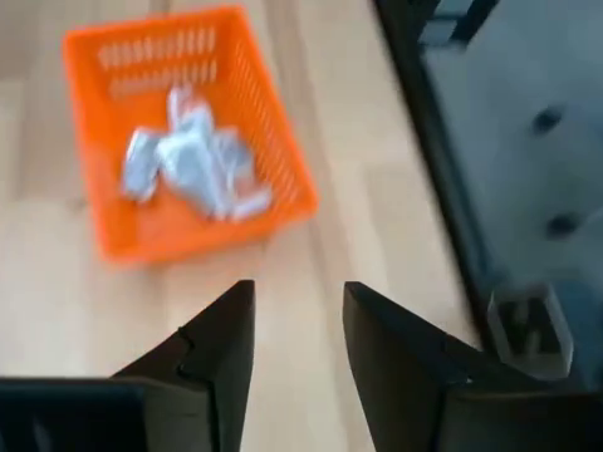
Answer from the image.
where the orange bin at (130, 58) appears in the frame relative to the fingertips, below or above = above
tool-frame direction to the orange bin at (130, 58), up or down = up
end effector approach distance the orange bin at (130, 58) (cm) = 19
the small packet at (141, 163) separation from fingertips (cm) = 19
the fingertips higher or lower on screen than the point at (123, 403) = higher
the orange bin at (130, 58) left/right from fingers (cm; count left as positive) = 9
